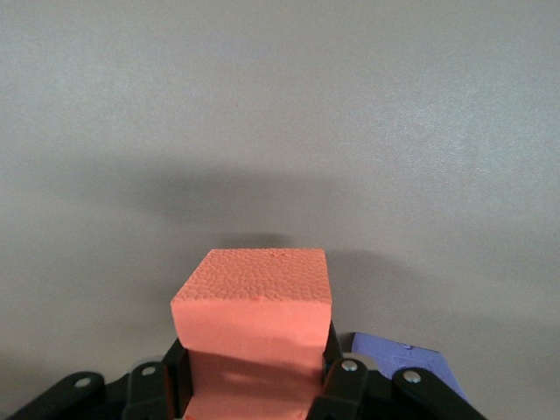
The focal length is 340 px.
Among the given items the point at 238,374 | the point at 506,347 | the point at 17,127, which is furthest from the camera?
the point at 17,127

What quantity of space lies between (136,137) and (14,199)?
0.367ft

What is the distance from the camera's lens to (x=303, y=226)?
0.225m

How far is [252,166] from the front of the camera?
0.735 ft

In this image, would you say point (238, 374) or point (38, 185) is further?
point (38, 185)

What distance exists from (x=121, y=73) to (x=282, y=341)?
0.679 feet

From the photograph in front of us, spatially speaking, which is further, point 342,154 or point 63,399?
point 342,154

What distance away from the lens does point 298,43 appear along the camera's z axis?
0.209 metres

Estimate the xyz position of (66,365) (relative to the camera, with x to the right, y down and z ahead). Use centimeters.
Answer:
(-17.3, 12.3, 26.8)

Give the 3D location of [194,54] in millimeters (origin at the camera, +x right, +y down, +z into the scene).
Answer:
(-57, -102, 219)

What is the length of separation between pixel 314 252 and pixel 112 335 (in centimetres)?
18.9

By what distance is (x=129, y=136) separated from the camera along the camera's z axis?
233 millimetres

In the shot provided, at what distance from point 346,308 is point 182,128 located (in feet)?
0.539

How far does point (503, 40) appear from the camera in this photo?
0.632 feet

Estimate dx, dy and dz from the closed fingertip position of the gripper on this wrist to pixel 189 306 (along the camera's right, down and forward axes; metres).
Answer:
(-0.022, -0.026, -0.043)

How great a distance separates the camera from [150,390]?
0.101 m

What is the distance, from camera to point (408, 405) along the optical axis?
0.321ft

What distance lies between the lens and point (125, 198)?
0.788 ft

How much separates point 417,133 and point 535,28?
0.084 meters

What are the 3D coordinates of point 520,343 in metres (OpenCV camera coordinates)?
(0.153, 0.085, 0.216)

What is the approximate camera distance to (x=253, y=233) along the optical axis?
23.1cm

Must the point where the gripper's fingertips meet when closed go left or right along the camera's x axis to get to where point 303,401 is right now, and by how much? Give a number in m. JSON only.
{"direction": "right", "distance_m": 0.019}

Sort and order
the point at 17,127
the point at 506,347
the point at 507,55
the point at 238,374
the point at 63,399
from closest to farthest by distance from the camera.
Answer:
1. the point at 63,399
2. the point at 238,374
3. the point at 507,55
4. the point at 506,347
5. the point at 17,127

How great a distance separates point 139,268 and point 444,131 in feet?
0.740

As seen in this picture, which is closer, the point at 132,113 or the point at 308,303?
the point at 308,303

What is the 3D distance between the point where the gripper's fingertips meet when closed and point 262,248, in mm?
76

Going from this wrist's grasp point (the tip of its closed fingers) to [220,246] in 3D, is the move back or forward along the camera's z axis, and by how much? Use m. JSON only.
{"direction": "forward", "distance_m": 0.072}
